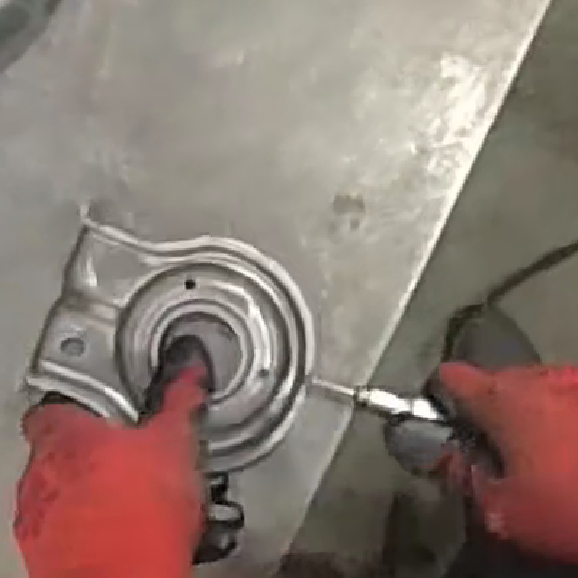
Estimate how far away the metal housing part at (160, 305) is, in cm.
50.3
